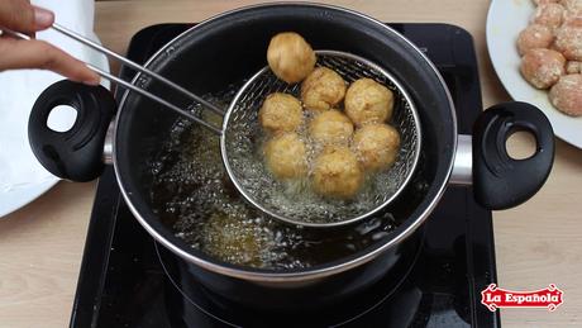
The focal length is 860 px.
Operator: Camera-to-black pot handle near (x=500, y=165) range? Report lengths in mm.
Robot: 614 mm
Operator: What's the z-distance of the spot at (x=256, y=257) from the camera? Report lengths in mm.
Robot: 670 mm
Operator: Please report the distance between the lens and the spot at (x=344, y=142). Report lengths in mm.
Robot: 700 mm
